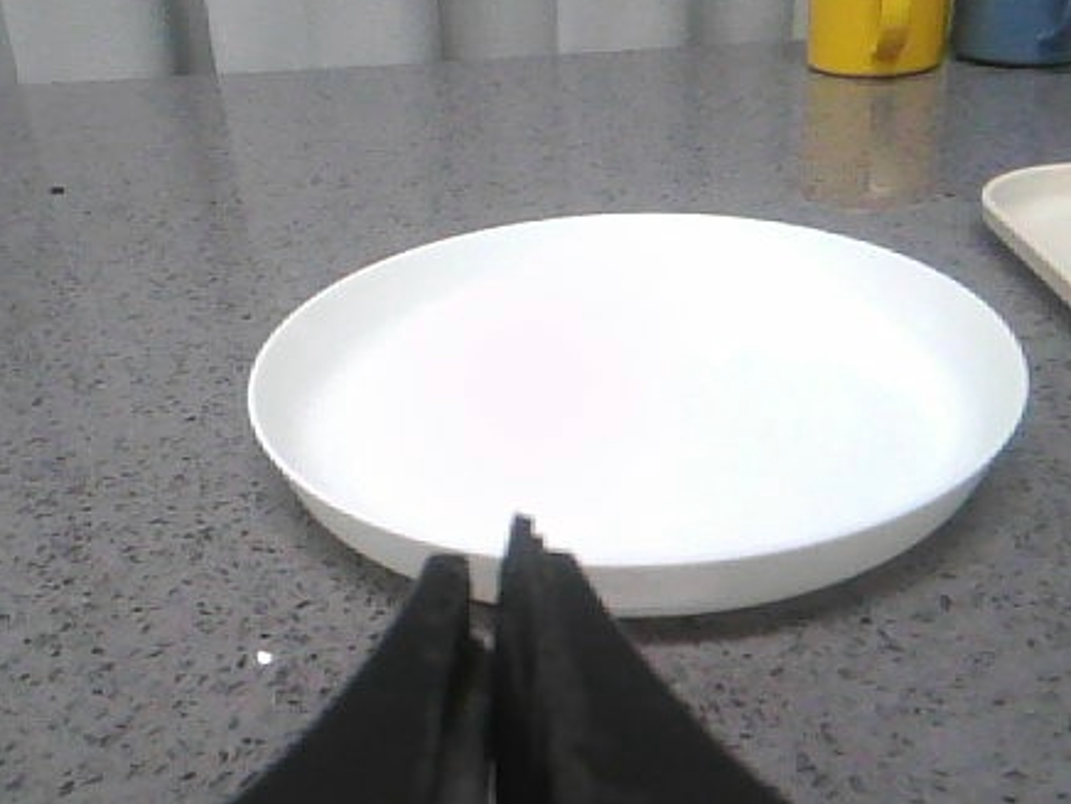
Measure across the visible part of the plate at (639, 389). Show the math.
Physical span: about 16.8 cm
Edges: (249, 415), (1023, 415)
Span in the image = 1023 - 249 = 774 px
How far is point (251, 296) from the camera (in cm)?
40.0
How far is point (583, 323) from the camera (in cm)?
35.7
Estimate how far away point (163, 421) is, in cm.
32.3
